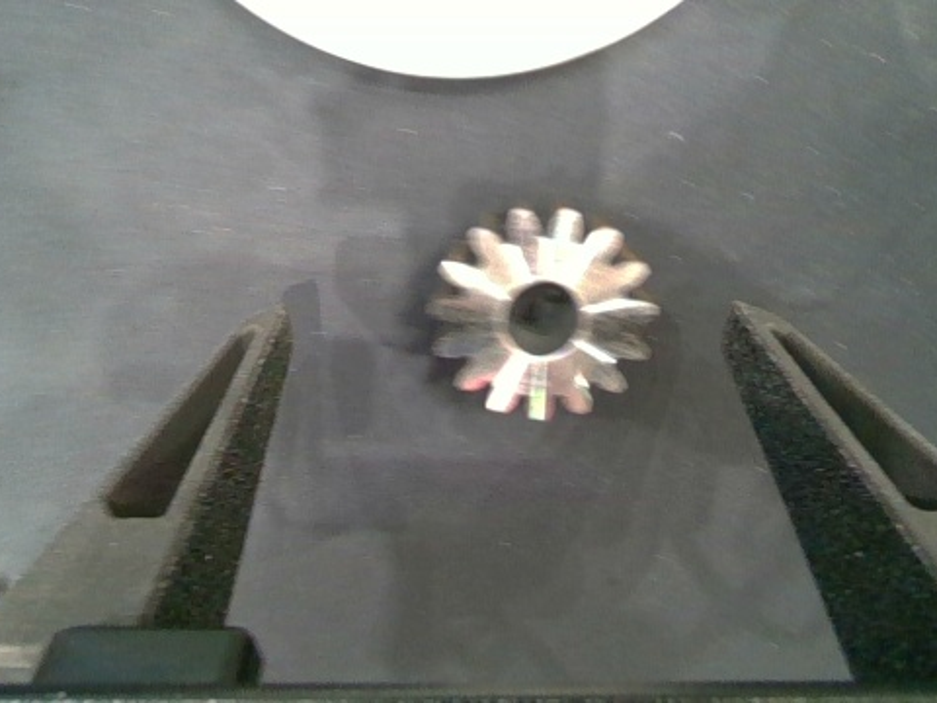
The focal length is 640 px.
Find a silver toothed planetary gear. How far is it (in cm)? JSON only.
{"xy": [543, 319], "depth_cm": 12.2}
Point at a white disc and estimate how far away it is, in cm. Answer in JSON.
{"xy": [416, 38], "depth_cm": 12.3}
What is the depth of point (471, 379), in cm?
12.5
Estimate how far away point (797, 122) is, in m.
0.13
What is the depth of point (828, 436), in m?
0.09
